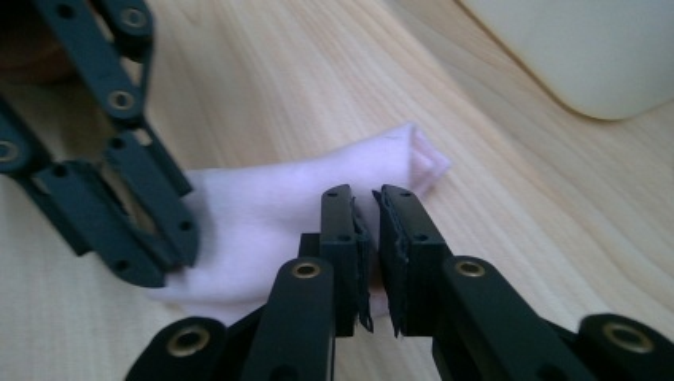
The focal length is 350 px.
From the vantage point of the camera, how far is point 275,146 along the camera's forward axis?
5.83 inches

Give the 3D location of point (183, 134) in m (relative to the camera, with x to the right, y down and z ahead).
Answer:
(-0.066, -0.024, 0.148)

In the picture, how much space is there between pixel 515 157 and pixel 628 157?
0.182 feet

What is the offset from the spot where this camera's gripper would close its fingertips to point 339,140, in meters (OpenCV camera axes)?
(-0.008, -0.028, 0.040)

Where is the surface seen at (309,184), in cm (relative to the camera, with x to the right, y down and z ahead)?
(-0.7, -0.1, 9.5)

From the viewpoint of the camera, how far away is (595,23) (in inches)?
5.59

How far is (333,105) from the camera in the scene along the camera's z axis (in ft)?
0.53

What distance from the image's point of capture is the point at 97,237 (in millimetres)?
86

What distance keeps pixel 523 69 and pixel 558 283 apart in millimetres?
117

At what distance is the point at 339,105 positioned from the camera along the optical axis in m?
0.16

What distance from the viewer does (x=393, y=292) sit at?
0.08 metres

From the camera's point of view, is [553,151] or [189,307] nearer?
[189,307]

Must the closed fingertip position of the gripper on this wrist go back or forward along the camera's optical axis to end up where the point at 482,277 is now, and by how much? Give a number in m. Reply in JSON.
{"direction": "back", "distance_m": 0.049}

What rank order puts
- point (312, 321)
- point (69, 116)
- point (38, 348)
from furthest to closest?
point (69, 116) → point (38, 348) → point (312, 321)

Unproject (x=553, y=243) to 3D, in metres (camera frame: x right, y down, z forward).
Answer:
(0.086, 0.021, 0.135)

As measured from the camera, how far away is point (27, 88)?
15.4 centimetres

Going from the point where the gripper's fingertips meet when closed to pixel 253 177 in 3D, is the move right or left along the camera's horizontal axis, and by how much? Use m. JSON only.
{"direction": "left", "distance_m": 0.036}

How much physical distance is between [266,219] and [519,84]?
152mm

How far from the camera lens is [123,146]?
9.5 cm

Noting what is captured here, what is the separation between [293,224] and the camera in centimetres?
9.6

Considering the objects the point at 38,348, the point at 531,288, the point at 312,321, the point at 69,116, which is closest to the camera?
the point at 312,321

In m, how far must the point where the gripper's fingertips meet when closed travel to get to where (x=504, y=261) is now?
0.06

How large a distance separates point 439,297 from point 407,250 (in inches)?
0.47

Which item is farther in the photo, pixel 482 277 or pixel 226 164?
pixel 226 164

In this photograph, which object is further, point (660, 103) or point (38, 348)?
point (660, 103)

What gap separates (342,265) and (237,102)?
0.377ft

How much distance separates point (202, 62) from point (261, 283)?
0.13 meters
